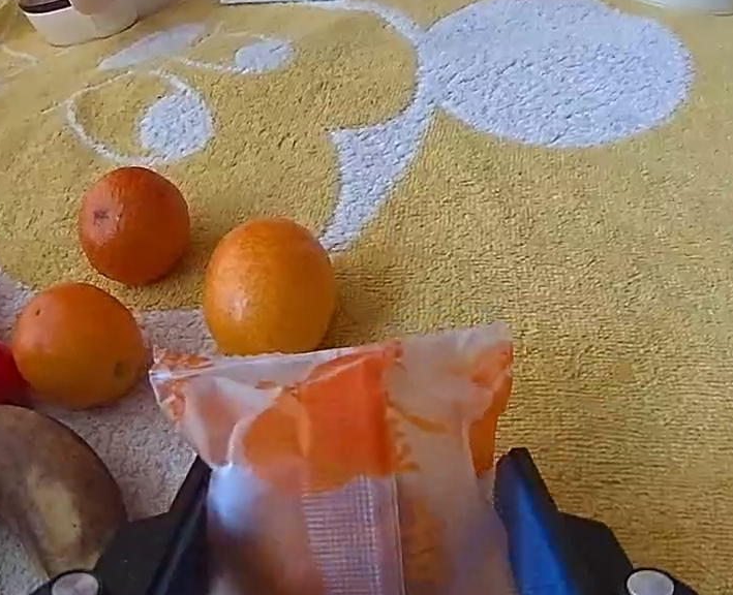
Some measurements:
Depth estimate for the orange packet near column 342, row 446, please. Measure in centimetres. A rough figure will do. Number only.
10
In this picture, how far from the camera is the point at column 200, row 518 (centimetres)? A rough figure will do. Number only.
10
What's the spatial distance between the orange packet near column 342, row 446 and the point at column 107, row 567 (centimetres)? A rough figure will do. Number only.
4
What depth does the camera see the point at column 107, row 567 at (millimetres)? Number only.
81
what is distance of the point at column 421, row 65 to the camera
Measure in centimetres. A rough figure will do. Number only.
28
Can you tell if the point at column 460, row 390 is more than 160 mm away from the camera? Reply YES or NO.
NO
